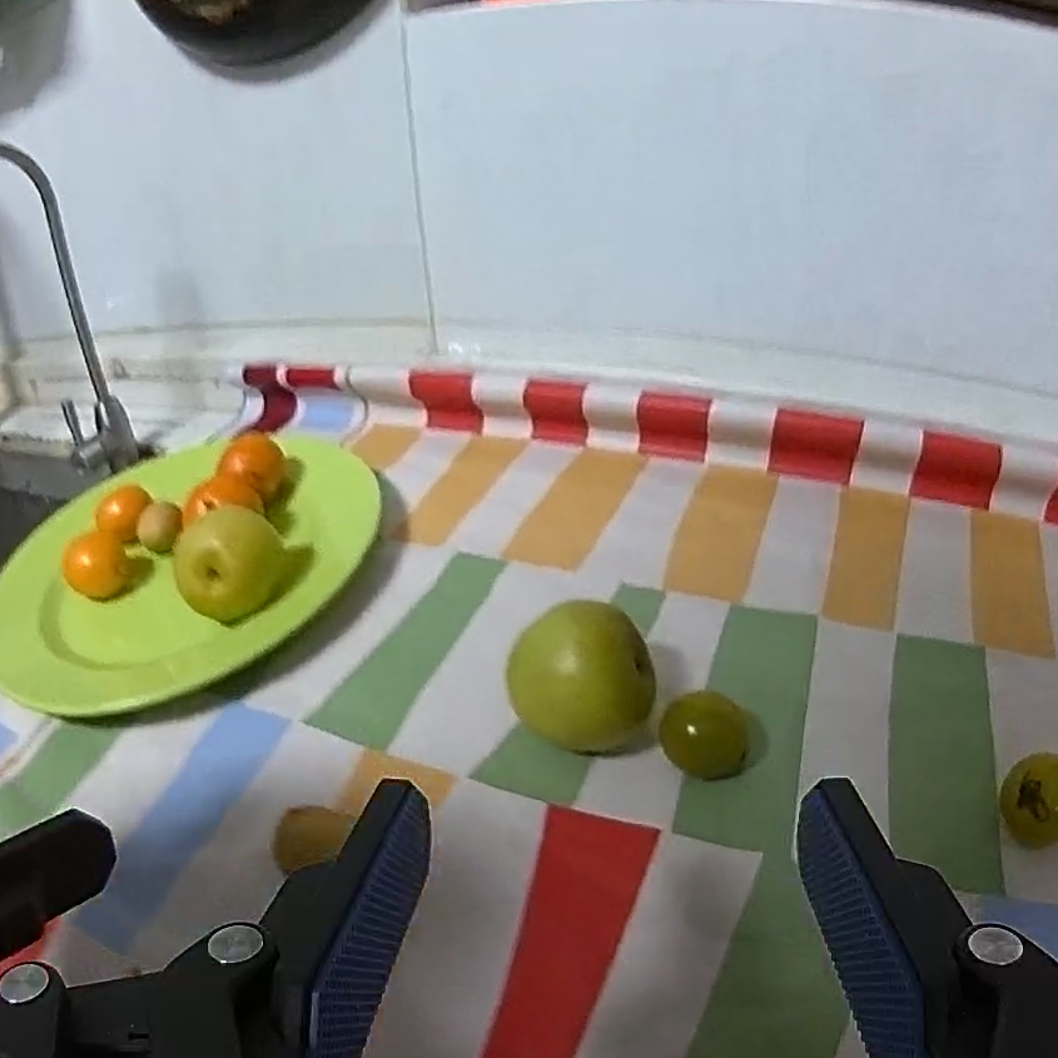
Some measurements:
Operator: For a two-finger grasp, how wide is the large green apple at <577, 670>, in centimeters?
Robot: 4.7 centimeters.
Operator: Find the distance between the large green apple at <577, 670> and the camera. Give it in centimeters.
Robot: 23.2 centimeters.
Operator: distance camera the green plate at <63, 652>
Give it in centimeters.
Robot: 28.9 centimeters.
